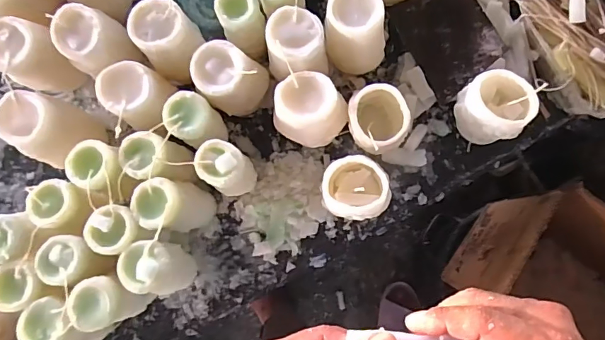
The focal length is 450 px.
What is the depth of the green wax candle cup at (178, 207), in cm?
50.9
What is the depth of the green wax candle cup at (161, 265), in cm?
49.2
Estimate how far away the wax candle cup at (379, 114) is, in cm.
52.5
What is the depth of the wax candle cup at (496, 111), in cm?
52.1
